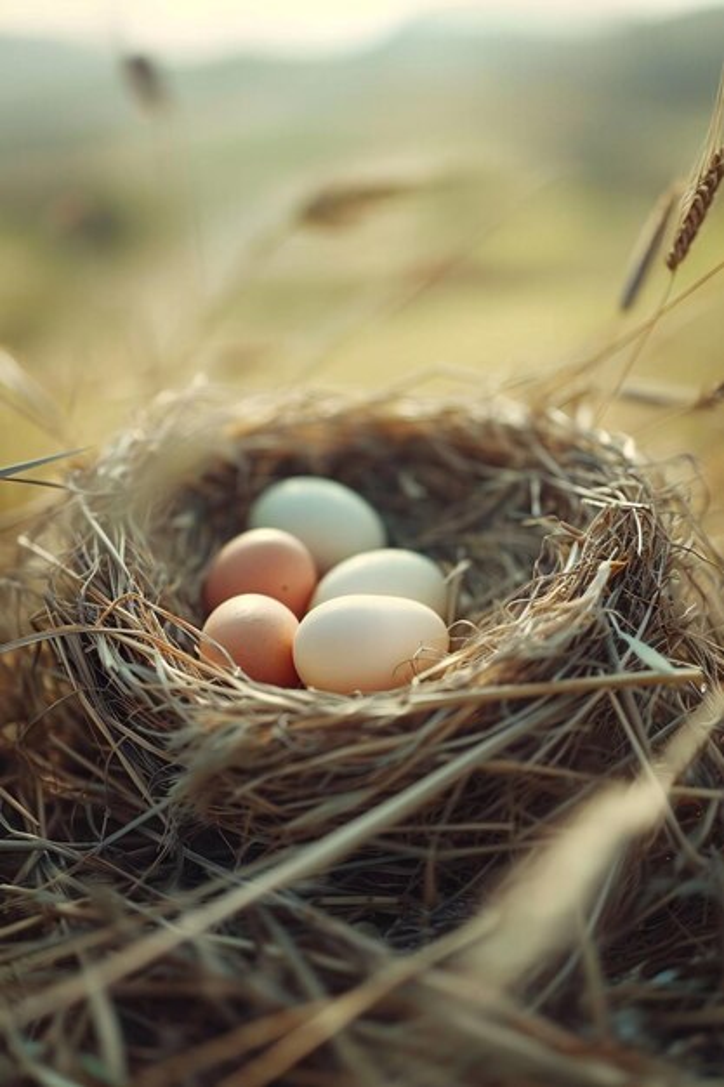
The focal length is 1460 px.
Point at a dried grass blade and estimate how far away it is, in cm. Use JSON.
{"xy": [648, 245], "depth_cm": 56.3}
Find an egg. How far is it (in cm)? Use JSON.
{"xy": [367, 643], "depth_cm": 50.8}
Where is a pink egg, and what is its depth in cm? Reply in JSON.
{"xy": [263, 570], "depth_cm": 56.3}
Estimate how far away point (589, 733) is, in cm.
47.0
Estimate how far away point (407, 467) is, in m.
0.648
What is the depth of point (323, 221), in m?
0.606
